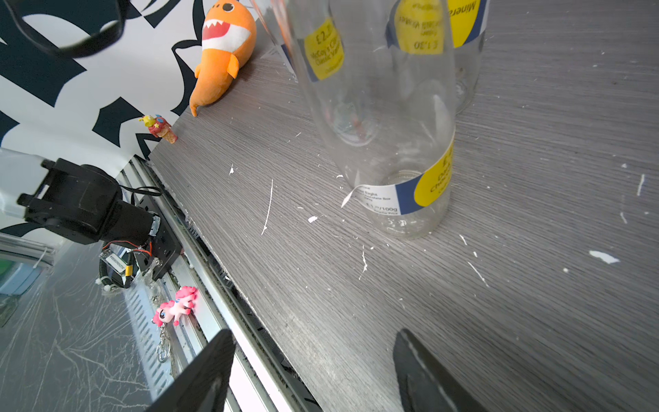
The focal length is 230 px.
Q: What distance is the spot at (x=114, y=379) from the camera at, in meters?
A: ~0.301 m
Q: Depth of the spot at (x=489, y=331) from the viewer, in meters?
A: ~0.158 m
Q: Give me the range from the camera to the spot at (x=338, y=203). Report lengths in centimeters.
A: ~25.6 cm
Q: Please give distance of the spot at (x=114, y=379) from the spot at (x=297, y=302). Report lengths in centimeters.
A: ~28.2 cm
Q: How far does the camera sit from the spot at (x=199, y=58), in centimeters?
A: ~61.1 cm
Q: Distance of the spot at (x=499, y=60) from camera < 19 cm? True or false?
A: false
